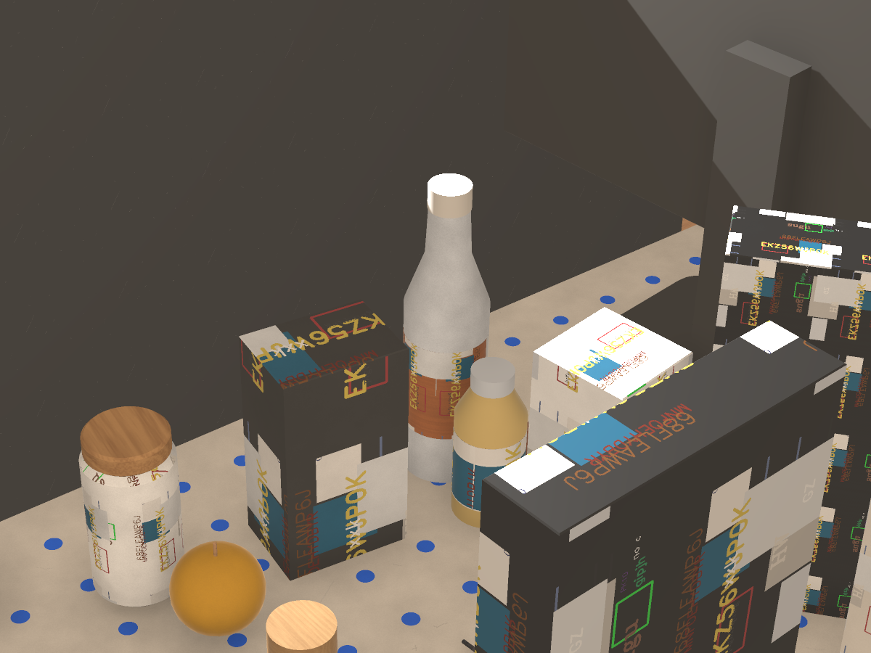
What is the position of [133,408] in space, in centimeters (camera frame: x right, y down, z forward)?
(-19.4, 5.3, 117.9)

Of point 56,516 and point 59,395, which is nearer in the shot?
point 56,516

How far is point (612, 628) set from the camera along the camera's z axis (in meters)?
0.896

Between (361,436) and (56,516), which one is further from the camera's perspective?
(56,516)

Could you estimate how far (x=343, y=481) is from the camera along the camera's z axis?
1211 mm

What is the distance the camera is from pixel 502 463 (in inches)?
49.25

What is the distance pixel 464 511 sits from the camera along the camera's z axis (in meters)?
1.281

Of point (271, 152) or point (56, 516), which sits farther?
point (271, 152)

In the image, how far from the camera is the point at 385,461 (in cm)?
122.2

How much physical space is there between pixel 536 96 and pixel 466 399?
33.4 centimetres

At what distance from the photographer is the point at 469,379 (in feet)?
4.187

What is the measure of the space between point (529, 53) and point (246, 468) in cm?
43.0

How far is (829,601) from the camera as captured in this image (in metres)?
1.209

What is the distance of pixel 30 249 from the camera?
1408mm

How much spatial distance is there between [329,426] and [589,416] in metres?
0.172

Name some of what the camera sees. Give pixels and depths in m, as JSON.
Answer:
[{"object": "box", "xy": [325, 437], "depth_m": 1.182}]

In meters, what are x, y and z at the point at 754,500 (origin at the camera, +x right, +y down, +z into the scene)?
(0.163, 0.089, 0.935)

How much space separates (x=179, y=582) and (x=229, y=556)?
35 millimetres
